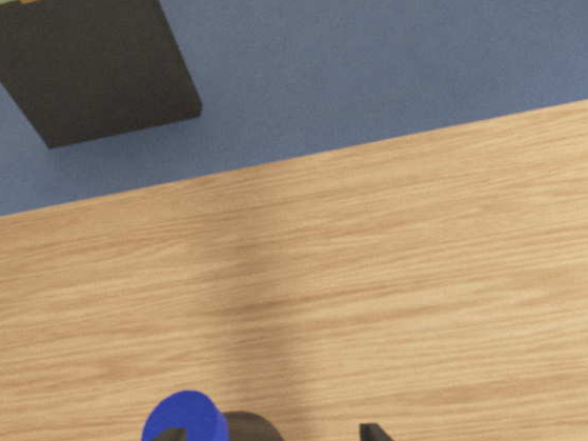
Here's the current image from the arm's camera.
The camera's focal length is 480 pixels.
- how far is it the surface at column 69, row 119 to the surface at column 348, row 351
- 2.51 meters
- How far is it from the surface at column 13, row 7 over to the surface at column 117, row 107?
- 0.59 meters
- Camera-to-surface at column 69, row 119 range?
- 2.51 meters
